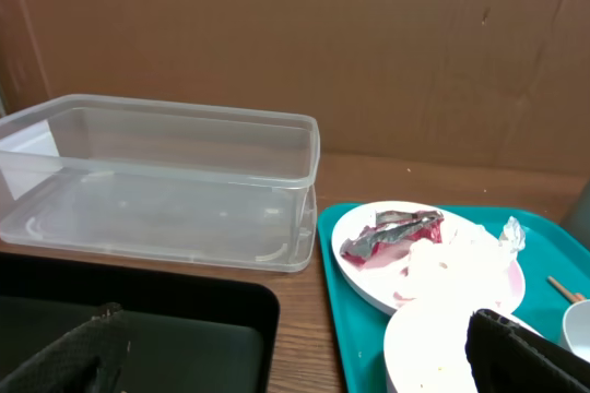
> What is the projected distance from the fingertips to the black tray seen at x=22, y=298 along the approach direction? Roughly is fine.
About 6 inches along the axis.
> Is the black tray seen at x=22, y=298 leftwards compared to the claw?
Yes
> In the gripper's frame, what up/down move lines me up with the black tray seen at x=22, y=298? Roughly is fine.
Move the gripper 5 inches down.
